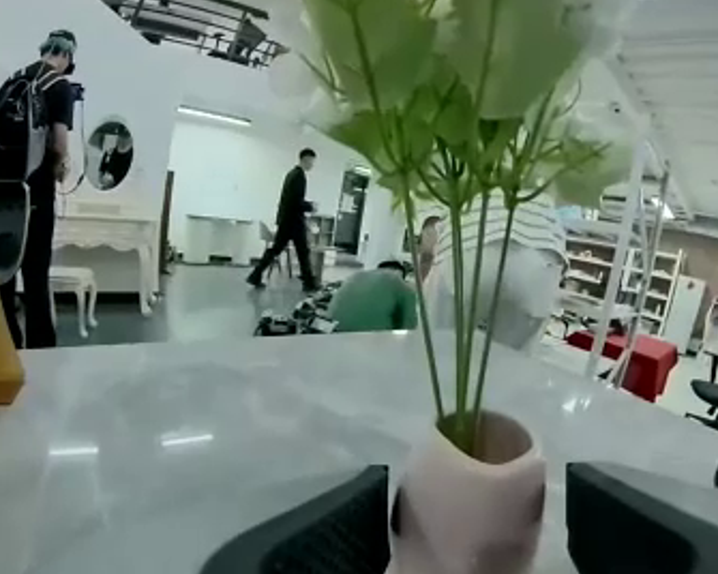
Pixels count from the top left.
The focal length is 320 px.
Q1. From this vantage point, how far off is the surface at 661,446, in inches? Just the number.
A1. 9.2

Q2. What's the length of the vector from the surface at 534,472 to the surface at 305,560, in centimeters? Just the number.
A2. 6.2

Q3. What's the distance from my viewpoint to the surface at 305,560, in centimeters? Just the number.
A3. 5.4

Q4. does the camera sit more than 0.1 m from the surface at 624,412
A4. Yes

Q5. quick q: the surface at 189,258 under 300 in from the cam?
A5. Yes

